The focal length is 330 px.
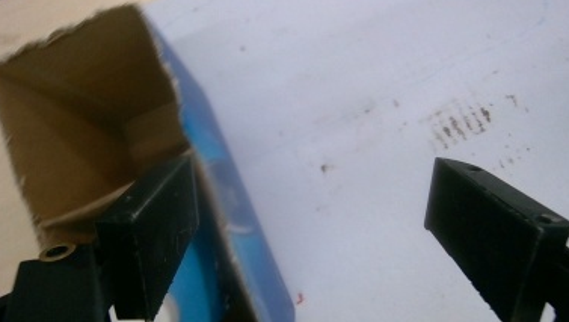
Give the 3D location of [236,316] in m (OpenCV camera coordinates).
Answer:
(-0.048, 0.156, 0.324)

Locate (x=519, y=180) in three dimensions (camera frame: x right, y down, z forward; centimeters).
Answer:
(24.5, 2.1, 34.2)

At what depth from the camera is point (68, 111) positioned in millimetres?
251

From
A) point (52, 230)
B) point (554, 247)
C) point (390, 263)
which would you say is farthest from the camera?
point (390, 263)

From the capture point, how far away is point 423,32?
356mm

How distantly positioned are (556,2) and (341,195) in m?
0.313

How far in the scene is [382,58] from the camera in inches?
13.94

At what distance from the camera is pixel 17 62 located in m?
0.193

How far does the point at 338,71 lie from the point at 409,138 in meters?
0.103

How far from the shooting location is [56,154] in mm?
218

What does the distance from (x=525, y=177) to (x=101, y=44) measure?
0.404 meters

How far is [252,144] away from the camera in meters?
0.346

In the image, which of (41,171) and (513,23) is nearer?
(41,171)

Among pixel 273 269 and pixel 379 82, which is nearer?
pixel 273 269

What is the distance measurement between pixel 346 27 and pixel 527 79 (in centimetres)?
20.0

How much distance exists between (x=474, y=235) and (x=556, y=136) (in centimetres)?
35.8

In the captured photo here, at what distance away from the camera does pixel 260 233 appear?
1.052 ft

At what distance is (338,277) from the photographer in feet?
1.096

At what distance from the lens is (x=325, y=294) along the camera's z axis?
33.2cm

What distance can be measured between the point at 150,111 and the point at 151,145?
0.121ft

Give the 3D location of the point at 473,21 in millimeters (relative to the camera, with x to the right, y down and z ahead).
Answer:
(204, -150, 357)

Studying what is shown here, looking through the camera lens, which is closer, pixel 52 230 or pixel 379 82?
pixel 52 230

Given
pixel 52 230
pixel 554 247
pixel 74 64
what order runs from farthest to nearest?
pixel 74 64 > pixel 52 230 > pixel 554 247
